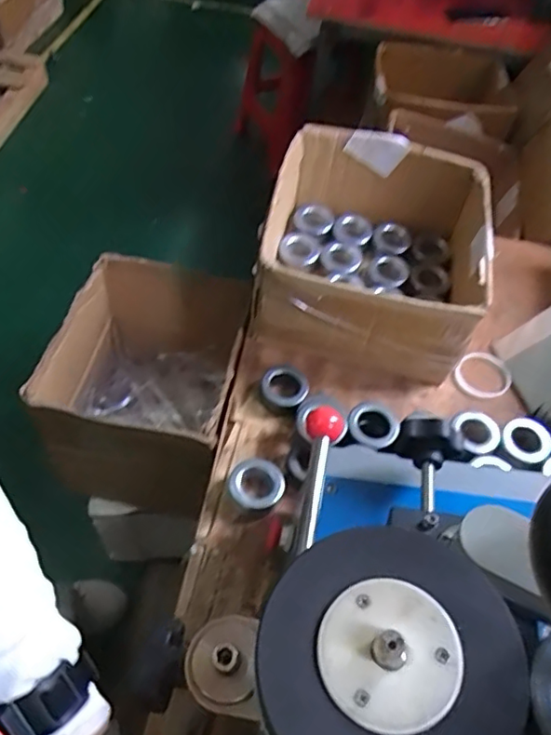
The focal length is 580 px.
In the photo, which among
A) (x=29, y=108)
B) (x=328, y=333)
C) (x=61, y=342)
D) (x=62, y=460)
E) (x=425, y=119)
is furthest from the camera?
(x=29, y=108)

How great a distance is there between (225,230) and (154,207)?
30.1 centimetres

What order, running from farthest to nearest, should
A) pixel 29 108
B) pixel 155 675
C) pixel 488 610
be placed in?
pixel 29 108 > pixel 155 675 > pixel 488 610

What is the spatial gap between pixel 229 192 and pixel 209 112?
0.315 meters

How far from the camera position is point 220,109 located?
2.123 m

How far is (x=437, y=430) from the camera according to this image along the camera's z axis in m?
0.533

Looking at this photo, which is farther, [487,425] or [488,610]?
[487,425]

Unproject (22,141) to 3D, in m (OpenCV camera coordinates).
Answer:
(-0.981, -0.876, 2.255)

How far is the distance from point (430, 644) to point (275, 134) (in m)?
1.838

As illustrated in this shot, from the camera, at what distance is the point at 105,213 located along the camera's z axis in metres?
2.251

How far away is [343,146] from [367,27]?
0.673m

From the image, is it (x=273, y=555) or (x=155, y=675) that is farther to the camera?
(x=273, y=555)

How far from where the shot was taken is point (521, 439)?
0.827 meters

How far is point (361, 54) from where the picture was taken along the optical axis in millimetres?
1427

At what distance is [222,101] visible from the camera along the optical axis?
2129 millimetres

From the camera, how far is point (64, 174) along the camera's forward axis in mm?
2254

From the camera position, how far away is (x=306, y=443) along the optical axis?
765 mm

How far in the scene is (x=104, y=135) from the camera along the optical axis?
2.215 metres

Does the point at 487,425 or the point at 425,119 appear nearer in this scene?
the point at 487,425

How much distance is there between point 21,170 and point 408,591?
238.7 centimetres

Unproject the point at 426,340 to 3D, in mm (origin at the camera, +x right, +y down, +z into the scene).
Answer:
(206, -37, 791)

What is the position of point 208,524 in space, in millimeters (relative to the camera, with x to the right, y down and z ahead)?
(-86, 199, 738)

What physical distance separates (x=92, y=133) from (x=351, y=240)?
162.9 centimetres
